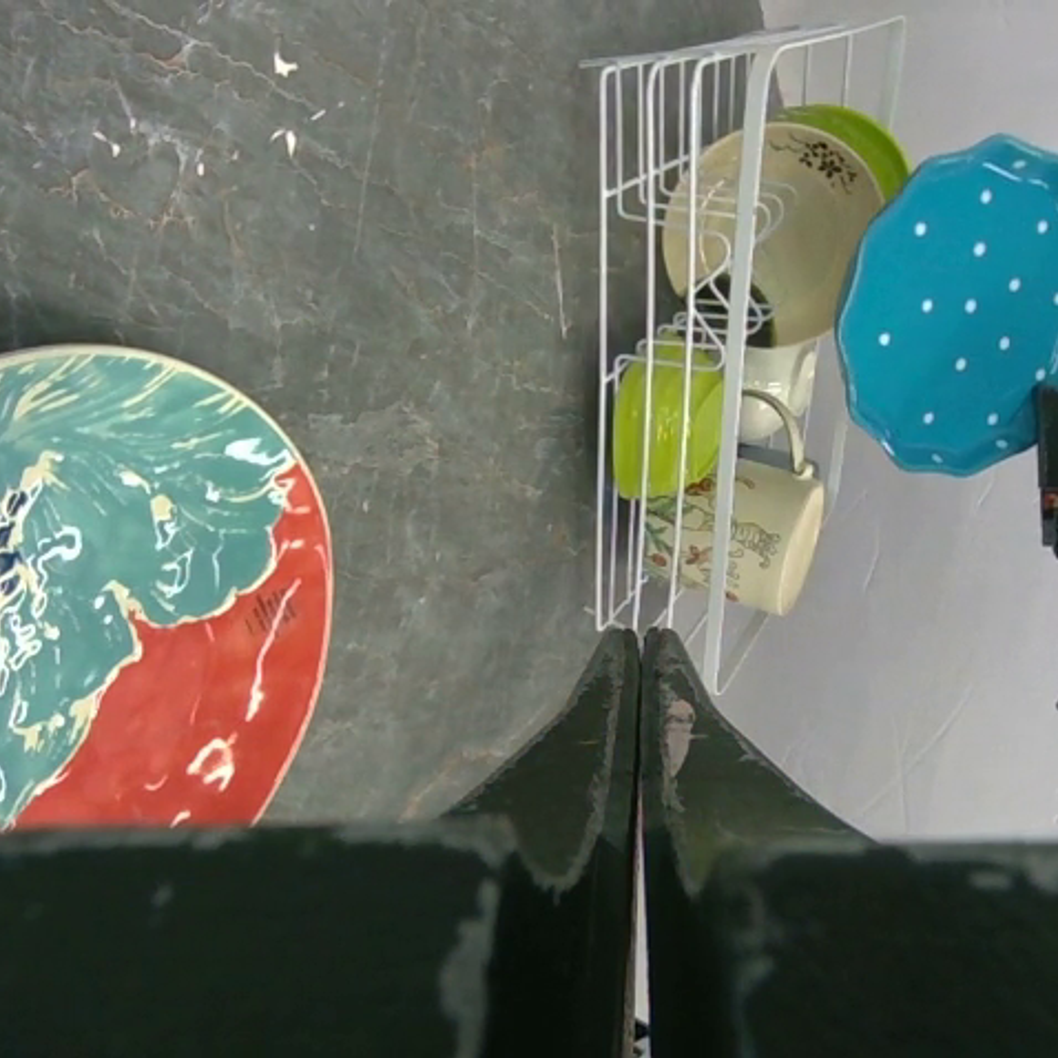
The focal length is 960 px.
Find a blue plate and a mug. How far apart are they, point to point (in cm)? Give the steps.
Blue plate: at (979, 286), depth ~ 56.5 cm
Mug: at (778, 510), depth ~ 65.3 cm
Offset in the image plane ~ 16.9 cm
Depth offset = 65.3 - 56.5 = 8.8 cm
Total distance = sqrt(offset in the image plane**2 + depth offset**2) = sqrt(16.9**2 + 8.8**2) = 19.1 cm
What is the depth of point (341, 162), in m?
0.37
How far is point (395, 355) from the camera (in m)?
0.43
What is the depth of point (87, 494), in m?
0.29
